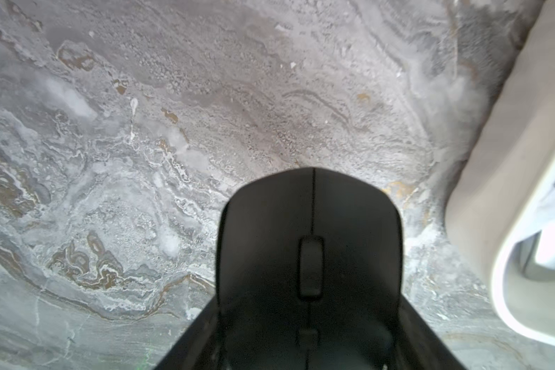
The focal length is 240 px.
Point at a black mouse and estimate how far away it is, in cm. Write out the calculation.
Pixel: (294, 240)
Endpoints: (216, 268), (401, 268)
Apparent size = 401 − 216 = 185 px
Physical size ≈ 5.2 cm
Depth = focal length × physical size ÷ apparent size = 240 × 5.2 ÷ 185 = 6.7 cm
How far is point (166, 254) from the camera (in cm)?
18.3
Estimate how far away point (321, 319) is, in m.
0.065
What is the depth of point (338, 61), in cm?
15.5
